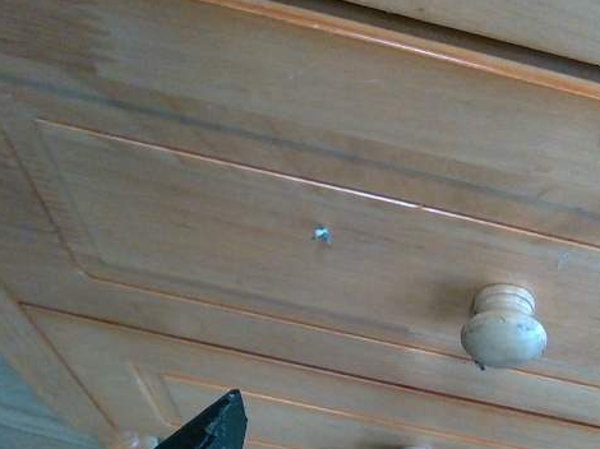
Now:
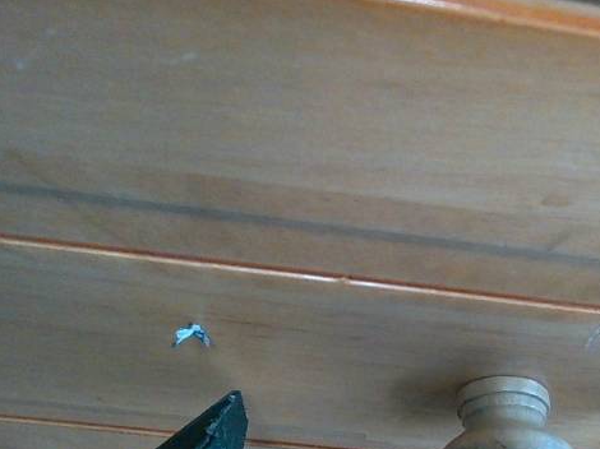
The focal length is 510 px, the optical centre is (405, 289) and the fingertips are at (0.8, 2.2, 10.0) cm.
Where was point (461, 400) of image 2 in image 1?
[478, 299]
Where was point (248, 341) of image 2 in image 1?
[352, 244]
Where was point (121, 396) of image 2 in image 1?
[255, 281]
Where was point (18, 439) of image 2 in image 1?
[165, 314]
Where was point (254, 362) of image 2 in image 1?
[351, 261]
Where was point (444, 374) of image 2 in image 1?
[470, 279]
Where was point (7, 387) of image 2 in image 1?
[181, 267]
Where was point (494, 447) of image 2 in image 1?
[496, 318]
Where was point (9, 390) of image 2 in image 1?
[181, 270]
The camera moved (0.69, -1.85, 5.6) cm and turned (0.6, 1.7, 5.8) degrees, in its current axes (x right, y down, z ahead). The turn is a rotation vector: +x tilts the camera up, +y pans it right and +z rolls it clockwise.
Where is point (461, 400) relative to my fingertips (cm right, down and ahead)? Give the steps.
Same point in image 1: (478, 299)
Lens distortion: small
With the camera's turn undone = (478, 299) rotated by (-0.6, -1.7, -5.8) degrees = (464, 298)
Shift in y = 298 - 400 = -102 px
Pixels from centre = 298 - 289 = 9 px
Depth = (focal length · move down - pixels from centre · move ahead) / shift = (510 · (-1.85) - 9 · 5.6) / (-102) = (-943.5 - 50.4) / (-102) = -993.9 / (-102) = 9.7 cm
Right of the camera = (x - centre x) · depth / focal length = (461 - 405) · 9.7 / 510 = 1.1 cm
Down from the camera = (y - centre y) · depth / focal length = (400 - 289) · 9.7 / 510 = 2.1 cm
Offset = (right, down, depth) - fingertips = (1.1, 2.1, 9.7) - (0.8, 2.2, 10.0) = (0.3, -0.1, -0.3) cm
Would the fingertips close on that exact spot? yes
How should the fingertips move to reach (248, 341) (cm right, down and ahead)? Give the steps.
Same point in image 1: (352, 244)
Lens distortion: small
With the camera's turn undone = (352, 244) rotated by (-0.6, -1.7, -5.8) degrees = (333, 256)
Shift in x = 333 - 248 = 85 px
Pixels from centre = 333 - 405 = -72 px
Depth = (focal length · move right - pixels from centre · move ahead) / shift = (510 · 0.69 - (-72) · 5.6) / 85 = (351.9 - (-403.2)) / 85 = 755.1 / 85 = 8.9 cm
Right of the camera = (x - centre x) · depth / focal length = (248 - 405) · 8.9 / 510 = -2.7 cm
Down from the camera = (y - centre y) · depth / focal length = (341 - 289) · 8.9 / 510 = 0.9 cm
Offset = (right, down, depth) - fingertips = (-2.7, 0.9, 8.9) - (0.8, 2.2, 10.0) = (-3.5, -1.3, -1.1) cm
Would the fingertips close on that exact spot? maybe
